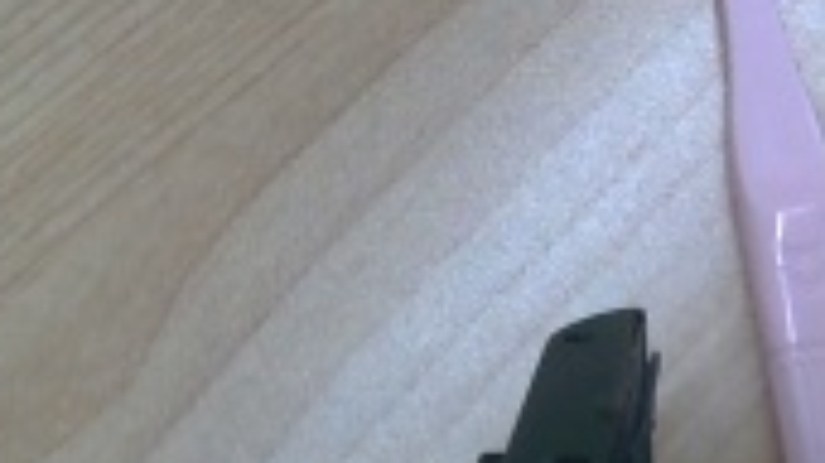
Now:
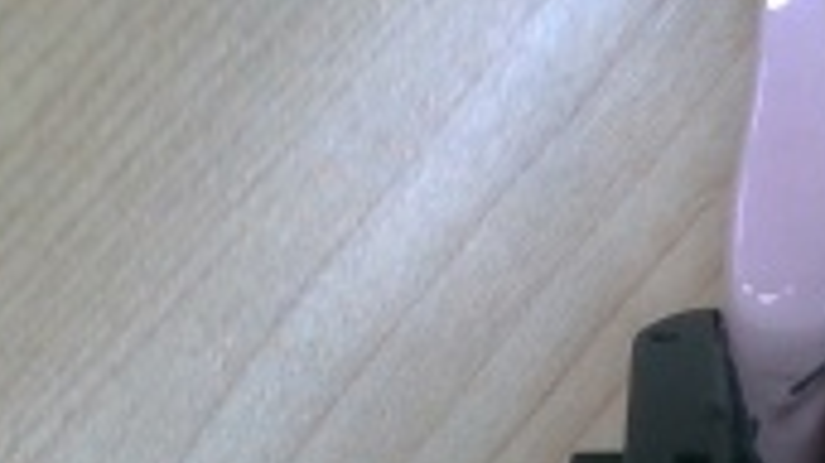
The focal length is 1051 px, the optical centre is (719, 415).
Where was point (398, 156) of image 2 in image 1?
out of view
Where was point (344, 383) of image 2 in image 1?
[377, 191]
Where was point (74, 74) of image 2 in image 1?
out of view
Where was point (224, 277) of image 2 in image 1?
[274, 81]
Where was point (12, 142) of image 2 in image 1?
out of view
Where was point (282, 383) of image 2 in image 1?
[314, 186]
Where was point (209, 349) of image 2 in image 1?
[248, 148]
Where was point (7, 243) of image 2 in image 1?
[71, 35]
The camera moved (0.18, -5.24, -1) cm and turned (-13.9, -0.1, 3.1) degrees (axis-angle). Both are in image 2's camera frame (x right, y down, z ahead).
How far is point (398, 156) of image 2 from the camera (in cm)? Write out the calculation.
Match in image 1: out of view, so can't triangulate
Depth by eye ≈ 12.7 cm
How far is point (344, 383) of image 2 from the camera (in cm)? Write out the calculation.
Match in image 1: (377, 191)
Lens distortion: small
Without the rotation = (377, 191) rotated by (13.9, 0.1, -3.1) degrees = (330, -74)
Parallax in y = -74 - 383 = -457 px
Pixels from centre = -74 - 415 = -489 px
Depth = (focal length × move down - pixels from centre × move ahead) / parallax = (1051 × (-5.24) - (-489) × (-1)) / (-457) = (-5507.24 - 489) / (-457) = -5996.24 / (-457) = 13.1 cm
